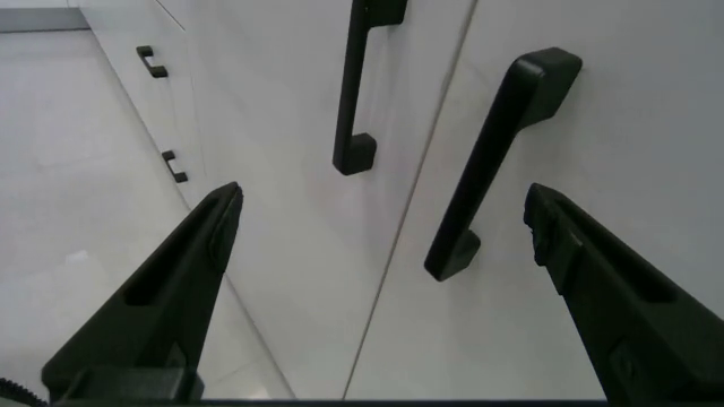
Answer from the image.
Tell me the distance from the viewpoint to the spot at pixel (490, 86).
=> about 5 inches
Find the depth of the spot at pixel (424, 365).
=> about 9 inches
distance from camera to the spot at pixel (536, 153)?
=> about 5 inches
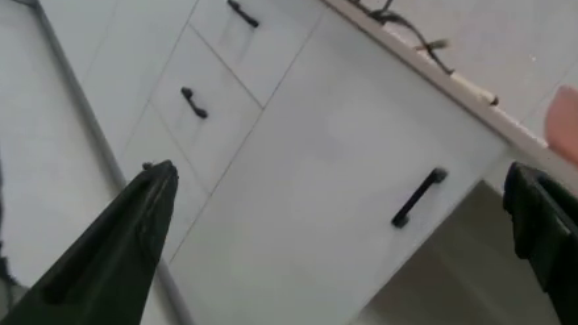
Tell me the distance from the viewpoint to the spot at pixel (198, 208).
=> about 39 inches
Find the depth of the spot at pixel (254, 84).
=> about 35 inches
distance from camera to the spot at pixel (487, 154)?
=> about 20 inches
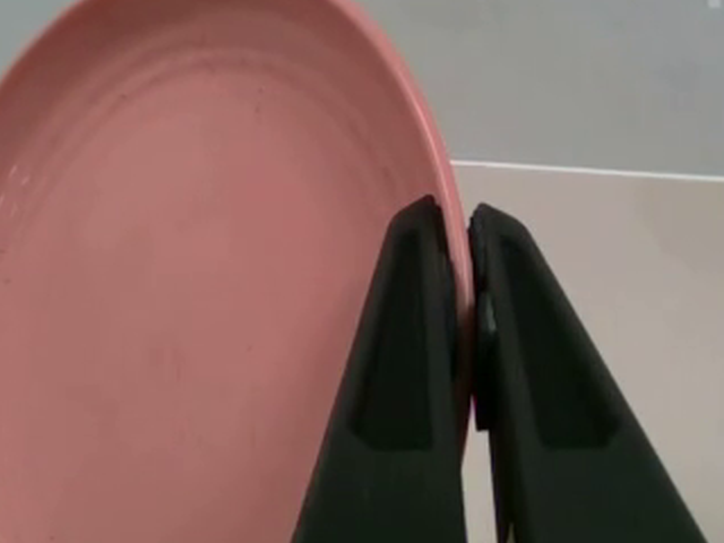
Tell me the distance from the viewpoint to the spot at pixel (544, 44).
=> about 24 inches
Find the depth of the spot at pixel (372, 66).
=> about 5 inches
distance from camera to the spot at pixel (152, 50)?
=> about 7 inches
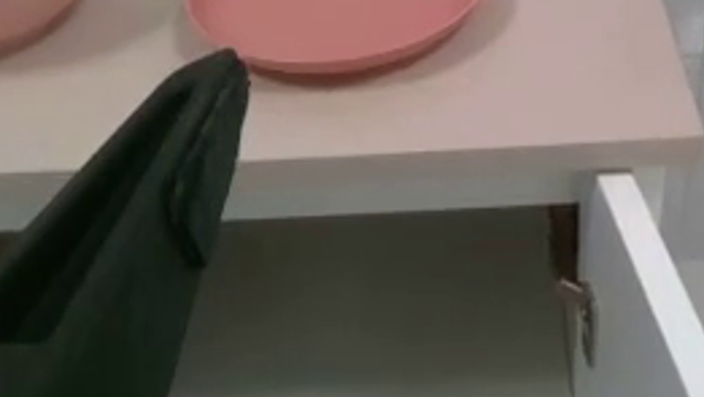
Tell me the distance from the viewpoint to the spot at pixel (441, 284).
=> about 31 inches
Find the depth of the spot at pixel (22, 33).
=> about 20 inches
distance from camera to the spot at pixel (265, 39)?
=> about 19 inches
